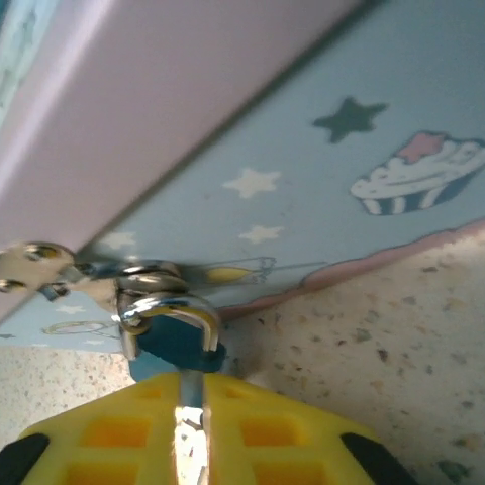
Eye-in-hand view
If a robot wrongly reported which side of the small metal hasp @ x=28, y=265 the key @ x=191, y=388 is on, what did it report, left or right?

Left

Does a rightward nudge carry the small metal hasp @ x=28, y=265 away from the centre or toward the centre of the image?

Toward the centre

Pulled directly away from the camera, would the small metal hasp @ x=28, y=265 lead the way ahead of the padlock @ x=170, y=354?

No

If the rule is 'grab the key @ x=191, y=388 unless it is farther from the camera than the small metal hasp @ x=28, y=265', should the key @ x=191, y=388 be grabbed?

No

